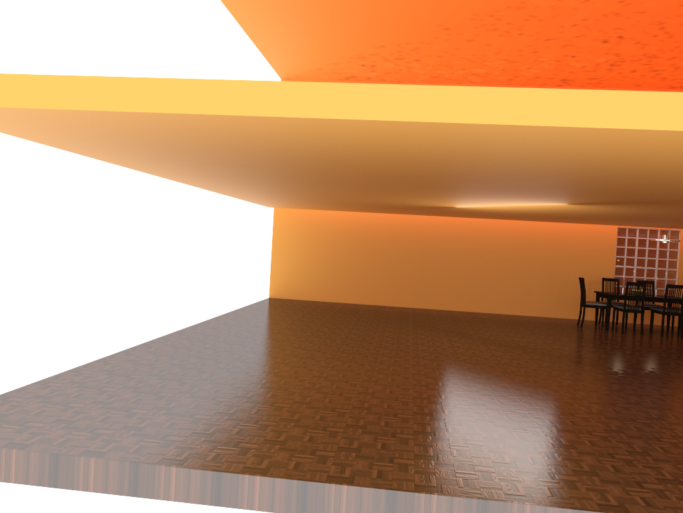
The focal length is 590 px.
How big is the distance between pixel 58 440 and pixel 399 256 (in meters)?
8.42

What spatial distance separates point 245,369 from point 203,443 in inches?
73.3

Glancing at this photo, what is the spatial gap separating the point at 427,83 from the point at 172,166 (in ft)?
23.1

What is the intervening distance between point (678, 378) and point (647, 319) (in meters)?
5.25

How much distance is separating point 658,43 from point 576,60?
47.7 inches

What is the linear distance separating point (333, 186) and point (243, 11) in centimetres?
345

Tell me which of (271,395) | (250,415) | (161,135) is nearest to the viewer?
(161,135)

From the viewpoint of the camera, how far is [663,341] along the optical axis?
27.7 feet

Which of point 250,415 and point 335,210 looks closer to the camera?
point 250,415

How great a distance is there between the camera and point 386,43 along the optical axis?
8.98m

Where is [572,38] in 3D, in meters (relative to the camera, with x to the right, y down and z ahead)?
(3.25, -3.06, 8.32)

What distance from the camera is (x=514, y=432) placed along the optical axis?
376 centimetres

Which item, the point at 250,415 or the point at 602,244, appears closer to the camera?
the point at 250,415

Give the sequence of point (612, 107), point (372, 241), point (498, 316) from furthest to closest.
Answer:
point (372, 241) > point (498, 316) > point (612, 107)

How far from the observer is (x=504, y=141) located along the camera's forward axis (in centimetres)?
308

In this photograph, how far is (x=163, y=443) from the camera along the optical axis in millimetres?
3194

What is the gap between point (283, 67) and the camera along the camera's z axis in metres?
10.5

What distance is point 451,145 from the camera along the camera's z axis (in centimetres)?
329

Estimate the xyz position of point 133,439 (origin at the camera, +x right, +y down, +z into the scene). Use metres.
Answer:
(-1.13, 1.00, 3.23)

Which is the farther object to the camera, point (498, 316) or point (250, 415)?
point (498, 316)

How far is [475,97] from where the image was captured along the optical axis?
2.69 meters

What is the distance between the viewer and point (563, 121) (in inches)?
104

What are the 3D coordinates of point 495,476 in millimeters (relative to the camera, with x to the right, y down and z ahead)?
(781, 1116, 3005)
